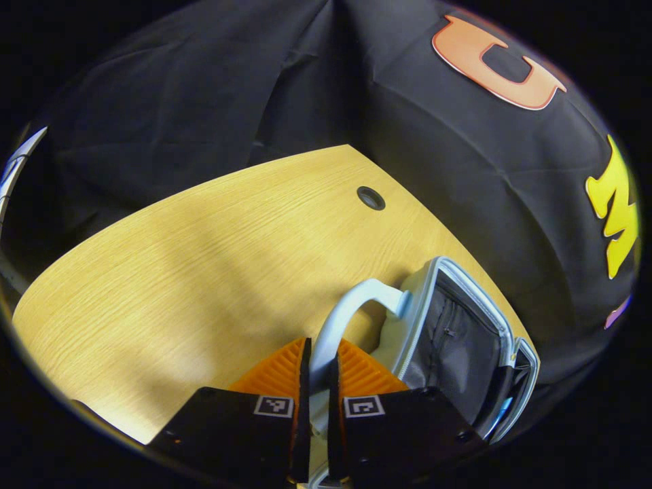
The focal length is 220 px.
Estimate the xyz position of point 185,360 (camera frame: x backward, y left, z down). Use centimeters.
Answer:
(-10.2, 9.6, 8.9)

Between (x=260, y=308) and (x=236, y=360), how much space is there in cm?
5.0

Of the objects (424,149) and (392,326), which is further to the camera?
(424,149)

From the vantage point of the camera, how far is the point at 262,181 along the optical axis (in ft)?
0.740

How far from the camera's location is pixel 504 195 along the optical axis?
0.941 ft

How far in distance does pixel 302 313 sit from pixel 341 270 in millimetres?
66

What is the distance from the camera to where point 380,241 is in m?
0.266

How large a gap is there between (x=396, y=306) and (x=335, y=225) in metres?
0.124

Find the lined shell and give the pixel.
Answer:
(455, 333)

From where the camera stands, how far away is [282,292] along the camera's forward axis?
0.169 meters

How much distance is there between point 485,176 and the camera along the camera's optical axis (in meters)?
0.292

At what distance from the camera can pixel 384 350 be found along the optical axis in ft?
0.474

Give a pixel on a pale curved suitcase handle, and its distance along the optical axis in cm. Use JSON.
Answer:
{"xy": [353, 299], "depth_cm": 13.1}

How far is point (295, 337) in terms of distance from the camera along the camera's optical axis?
15.2cm

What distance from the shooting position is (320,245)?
21.6 cm

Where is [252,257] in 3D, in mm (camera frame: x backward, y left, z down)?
(-172, 61, 12)

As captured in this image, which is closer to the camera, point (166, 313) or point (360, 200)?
point (166, 313)

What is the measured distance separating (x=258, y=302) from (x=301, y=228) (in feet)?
0.314

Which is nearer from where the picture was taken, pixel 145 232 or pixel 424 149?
pixel 145 232
